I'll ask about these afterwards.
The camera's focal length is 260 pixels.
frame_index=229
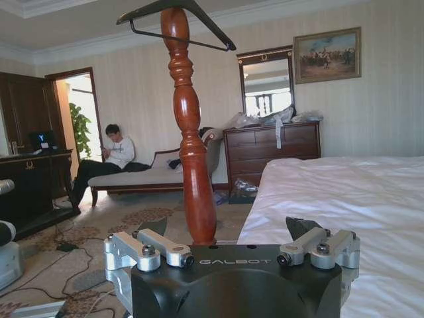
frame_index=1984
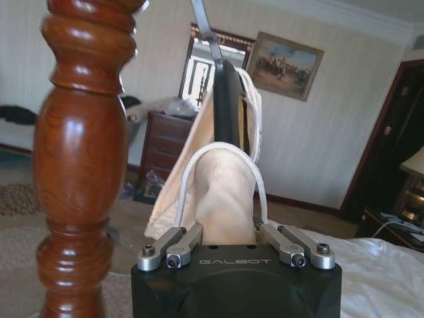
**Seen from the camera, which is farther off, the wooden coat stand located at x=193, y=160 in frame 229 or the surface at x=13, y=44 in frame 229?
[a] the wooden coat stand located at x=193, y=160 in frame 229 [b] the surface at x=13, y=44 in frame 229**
b

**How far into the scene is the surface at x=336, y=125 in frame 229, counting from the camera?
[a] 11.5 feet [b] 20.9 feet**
a

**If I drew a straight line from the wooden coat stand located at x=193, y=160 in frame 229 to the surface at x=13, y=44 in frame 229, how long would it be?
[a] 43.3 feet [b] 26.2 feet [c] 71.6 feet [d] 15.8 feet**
d

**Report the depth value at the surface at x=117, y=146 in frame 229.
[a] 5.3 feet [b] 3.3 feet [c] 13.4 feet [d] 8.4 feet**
c

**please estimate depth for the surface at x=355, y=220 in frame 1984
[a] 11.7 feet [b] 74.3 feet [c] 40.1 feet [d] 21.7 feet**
a

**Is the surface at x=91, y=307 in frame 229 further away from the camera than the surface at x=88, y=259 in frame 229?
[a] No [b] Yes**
a

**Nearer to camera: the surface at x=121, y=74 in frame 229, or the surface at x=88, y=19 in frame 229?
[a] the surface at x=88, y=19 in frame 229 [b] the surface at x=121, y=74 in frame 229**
a

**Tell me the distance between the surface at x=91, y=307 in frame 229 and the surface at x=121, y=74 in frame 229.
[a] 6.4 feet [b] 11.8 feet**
b

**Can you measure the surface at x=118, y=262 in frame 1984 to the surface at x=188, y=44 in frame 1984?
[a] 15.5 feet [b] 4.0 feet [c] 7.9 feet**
c

